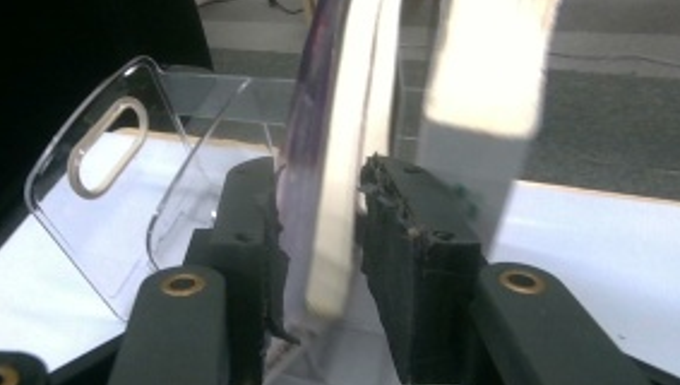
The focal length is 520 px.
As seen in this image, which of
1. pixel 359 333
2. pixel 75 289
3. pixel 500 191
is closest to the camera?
pixel 500 191

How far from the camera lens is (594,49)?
1.585 metres

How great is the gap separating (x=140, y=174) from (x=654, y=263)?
1.333 feet

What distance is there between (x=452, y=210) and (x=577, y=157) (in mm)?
1345

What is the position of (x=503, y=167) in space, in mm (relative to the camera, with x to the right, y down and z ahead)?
(27, -4, 92)

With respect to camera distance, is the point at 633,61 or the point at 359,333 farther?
the point at 633,61

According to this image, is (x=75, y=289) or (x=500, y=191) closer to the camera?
(x=500, y=191)

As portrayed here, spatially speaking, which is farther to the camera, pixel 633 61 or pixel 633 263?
pixel 633 61

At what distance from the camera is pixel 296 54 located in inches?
70.29

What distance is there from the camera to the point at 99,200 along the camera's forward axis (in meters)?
0.338

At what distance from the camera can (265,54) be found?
181.4cm

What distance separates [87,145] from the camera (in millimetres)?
316

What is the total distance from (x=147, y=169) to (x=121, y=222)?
133mm

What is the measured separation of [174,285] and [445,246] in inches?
1.45

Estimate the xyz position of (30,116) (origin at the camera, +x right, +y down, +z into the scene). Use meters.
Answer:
(-0.855, -0.208, 1.342)

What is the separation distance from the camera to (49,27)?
1.314m

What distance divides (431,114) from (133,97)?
0.309 m

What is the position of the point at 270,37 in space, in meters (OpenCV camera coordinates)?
(-0.257, -0.572, 1.885)

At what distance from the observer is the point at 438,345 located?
3.11 inches

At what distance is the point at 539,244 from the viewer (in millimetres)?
384

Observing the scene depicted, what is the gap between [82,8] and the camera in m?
1.403

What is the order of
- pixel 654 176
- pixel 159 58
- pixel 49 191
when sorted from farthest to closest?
pixel 159 58, pixel 654 176, pixel 49 191

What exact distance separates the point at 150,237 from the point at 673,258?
329 millimetres
